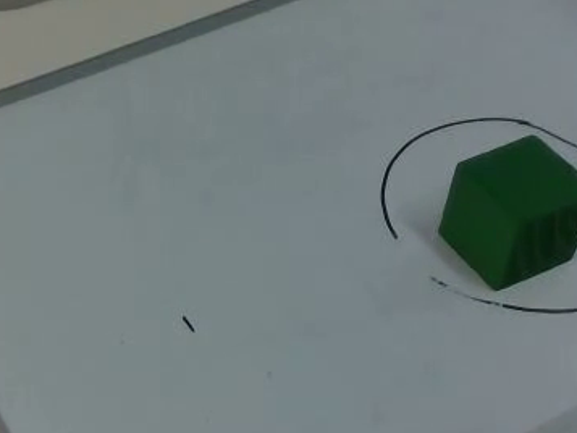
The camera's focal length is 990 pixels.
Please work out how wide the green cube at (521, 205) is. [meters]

about 0.075 m

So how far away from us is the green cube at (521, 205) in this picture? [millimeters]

about 478 mm

